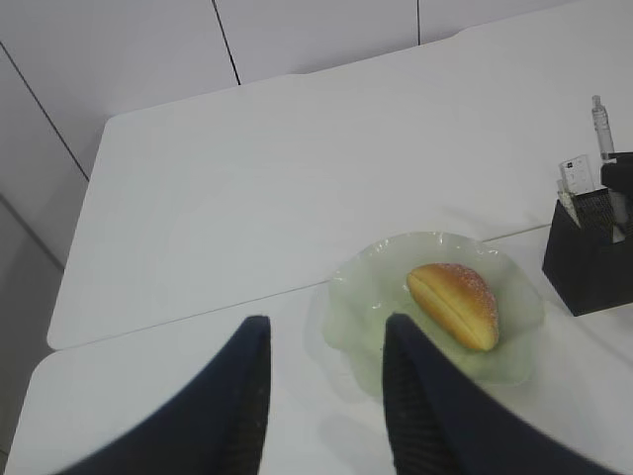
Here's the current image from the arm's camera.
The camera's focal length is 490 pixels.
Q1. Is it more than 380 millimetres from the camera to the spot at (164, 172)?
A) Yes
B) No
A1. A

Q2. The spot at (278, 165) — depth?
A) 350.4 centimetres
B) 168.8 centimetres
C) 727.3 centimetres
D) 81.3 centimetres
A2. D

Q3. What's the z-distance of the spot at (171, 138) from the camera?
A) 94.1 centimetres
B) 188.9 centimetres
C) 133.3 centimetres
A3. A

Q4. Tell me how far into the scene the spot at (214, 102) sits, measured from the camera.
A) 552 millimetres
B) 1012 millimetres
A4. B

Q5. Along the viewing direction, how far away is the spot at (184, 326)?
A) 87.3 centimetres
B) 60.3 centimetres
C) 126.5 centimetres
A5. B

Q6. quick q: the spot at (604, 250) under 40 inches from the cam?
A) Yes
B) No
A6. A

